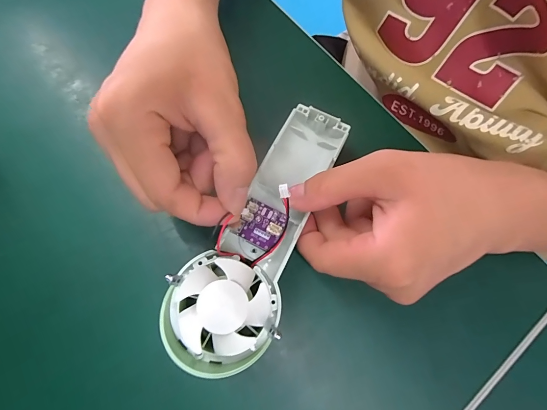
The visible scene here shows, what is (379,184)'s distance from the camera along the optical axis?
0.164 metres

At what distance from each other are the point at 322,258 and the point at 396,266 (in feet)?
0.130

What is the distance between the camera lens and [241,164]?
161 mm

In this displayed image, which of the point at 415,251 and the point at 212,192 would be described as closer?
the point at 415,251

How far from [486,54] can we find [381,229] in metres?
0.164

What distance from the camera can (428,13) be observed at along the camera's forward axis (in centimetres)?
21.1

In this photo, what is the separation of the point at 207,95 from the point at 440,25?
0.176 meters

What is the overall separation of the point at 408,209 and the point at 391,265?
3.0 cm

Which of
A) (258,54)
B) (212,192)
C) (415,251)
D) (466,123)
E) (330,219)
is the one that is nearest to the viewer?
(415,251)

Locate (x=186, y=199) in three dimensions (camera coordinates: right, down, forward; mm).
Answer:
(-44, -3, 157)

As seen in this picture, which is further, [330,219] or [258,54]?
[258,54]

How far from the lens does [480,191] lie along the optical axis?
160 millimetres

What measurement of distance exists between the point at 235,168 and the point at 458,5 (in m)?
0.187

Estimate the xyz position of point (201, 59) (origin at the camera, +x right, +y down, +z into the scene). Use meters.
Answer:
(-0.036, -0.073, 0.155)

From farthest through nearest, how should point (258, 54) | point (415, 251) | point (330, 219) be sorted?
point (258, 54), point (330, 219), point (415, 251)

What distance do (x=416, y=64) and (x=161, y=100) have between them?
195 millimetres

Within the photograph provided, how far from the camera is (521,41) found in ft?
0.665

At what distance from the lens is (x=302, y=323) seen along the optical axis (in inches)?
11.52

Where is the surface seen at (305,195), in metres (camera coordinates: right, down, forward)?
(0.019, -0.005, 0.182)

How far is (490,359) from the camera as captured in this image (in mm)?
208

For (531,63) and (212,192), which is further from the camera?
(531,63)

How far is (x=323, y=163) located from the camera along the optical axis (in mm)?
213

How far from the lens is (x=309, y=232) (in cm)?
19.6
